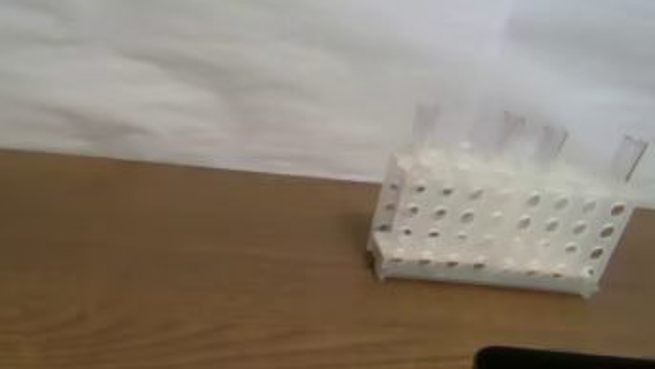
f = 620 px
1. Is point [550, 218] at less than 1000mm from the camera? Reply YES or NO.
YES
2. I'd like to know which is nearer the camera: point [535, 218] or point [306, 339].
Looking at point [535, 218] and point [306, 339], the camera sits closer to point [306, 339].
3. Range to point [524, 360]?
Point [524, 360] lies at roughly 370mm from the camera.
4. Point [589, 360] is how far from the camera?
The distance from the camera to point [589, 360] is 380mm.
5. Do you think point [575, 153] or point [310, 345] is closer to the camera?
Out of point [575, 153] and point [310, 345], closest to the camera is point [310, 345].
